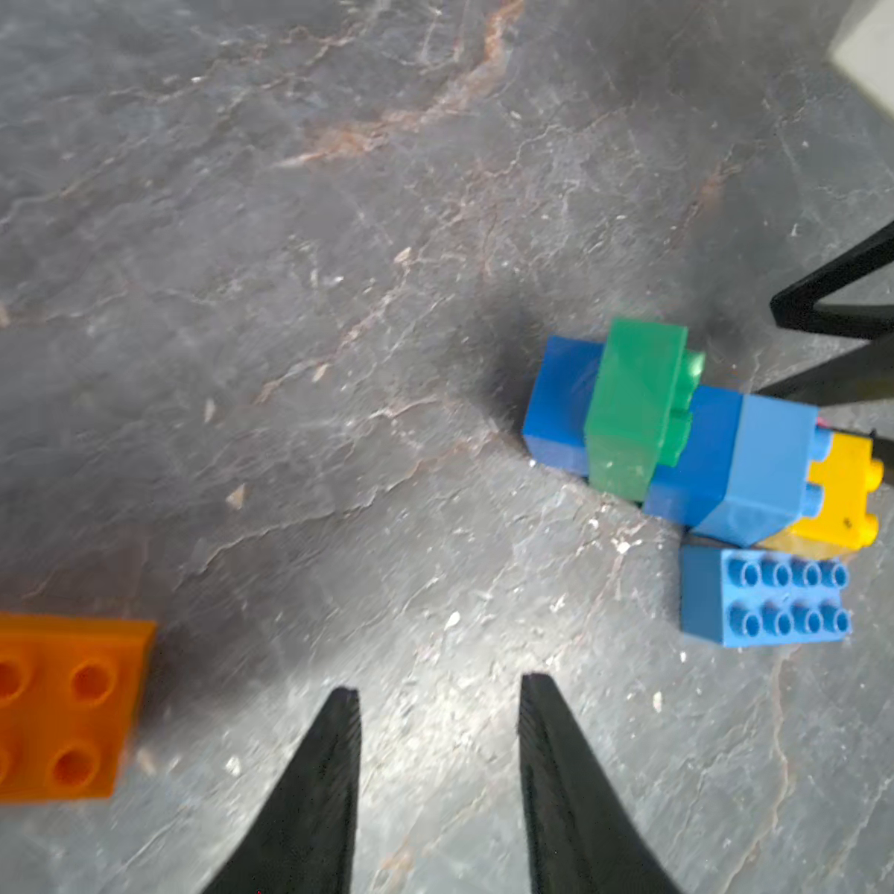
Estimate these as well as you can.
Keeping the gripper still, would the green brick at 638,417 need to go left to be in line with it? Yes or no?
yes

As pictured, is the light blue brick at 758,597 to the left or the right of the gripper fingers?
right

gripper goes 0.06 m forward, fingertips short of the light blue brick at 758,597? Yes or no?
yes

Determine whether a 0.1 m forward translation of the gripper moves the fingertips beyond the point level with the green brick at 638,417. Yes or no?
yes

